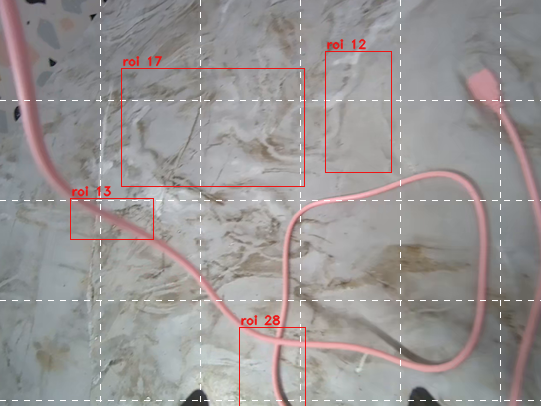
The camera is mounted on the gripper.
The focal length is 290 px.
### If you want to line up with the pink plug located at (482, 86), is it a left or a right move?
right

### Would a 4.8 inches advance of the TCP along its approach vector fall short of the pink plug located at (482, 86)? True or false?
true

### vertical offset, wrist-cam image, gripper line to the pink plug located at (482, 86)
up: 3.4 inches

